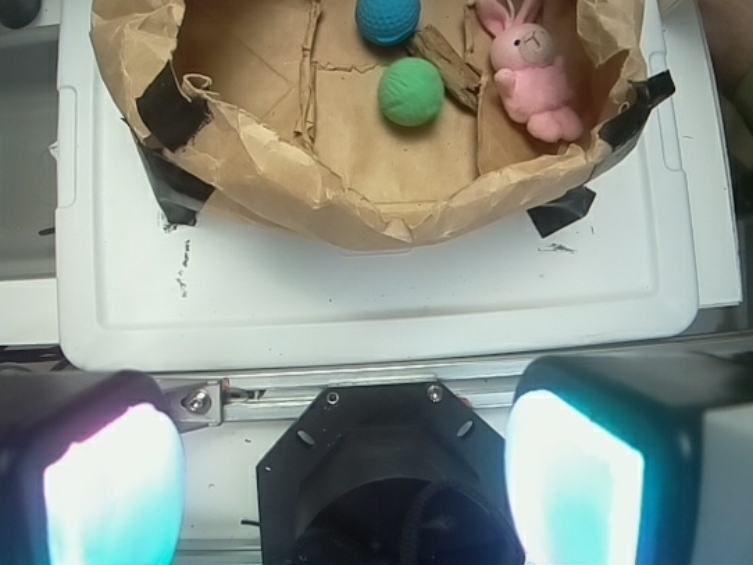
viewer distance to the blue ball seen at 389,10: 10.3 inches
the green ball seen at 410,90 est. width: 1.6 inches
3D distance between the green ball seen at 410,90 and the crumpled paper bag seen at 321,197: 5.4 inches
